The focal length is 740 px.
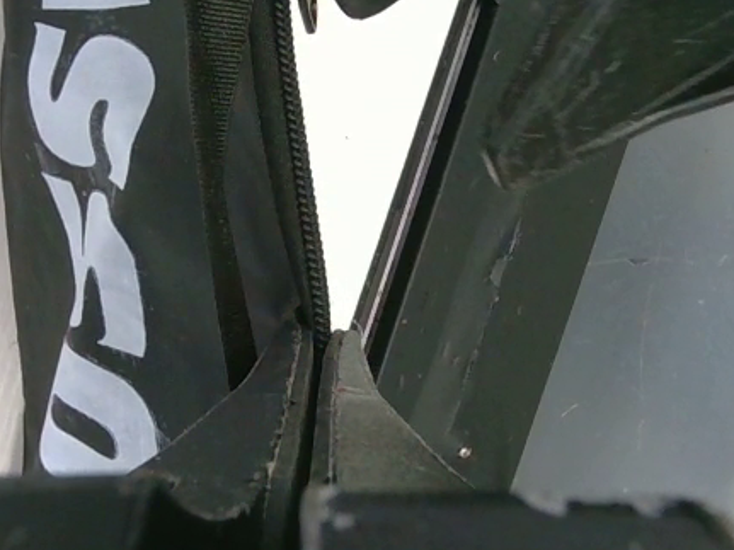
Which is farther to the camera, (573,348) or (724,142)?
(724,142)

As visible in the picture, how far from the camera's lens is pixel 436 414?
0.413 meters

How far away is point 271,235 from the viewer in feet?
0.458

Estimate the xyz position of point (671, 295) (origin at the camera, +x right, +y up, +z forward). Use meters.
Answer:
(0.215, -0.014, 0.525)

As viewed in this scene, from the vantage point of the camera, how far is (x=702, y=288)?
54.8 cm

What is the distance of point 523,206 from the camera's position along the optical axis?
41.1 cm

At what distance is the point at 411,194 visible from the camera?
365 millimetres

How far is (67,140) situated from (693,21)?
5.87 inches

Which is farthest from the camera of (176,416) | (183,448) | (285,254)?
(176,416)

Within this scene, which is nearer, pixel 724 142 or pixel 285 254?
pixel 285 254

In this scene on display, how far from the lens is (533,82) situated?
110 mm

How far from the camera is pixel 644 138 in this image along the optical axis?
0.462m

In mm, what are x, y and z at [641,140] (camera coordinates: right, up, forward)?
(170, 84, 459)

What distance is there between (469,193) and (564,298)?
110mm

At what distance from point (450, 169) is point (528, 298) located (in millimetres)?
102

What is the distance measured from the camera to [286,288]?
0.141 meters

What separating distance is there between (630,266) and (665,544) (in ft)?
1.577
